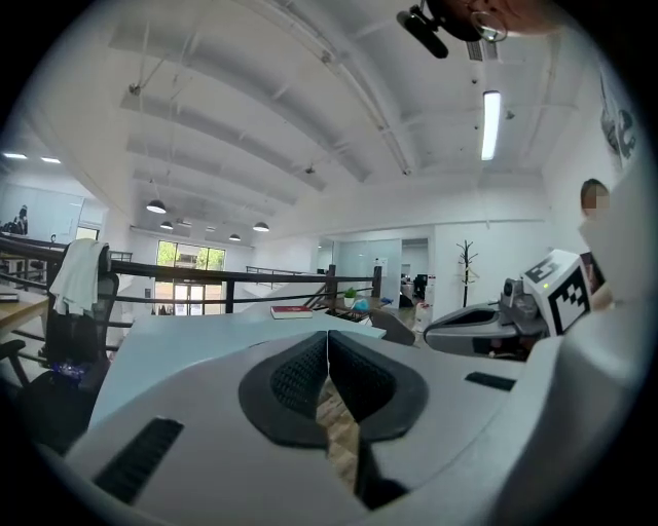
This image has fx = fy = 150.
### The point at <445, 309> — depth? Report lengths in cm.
256

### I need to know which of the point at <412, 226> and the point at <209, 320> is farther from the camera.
point at <412, 226>

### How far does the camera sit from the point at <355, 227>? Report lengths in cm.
418

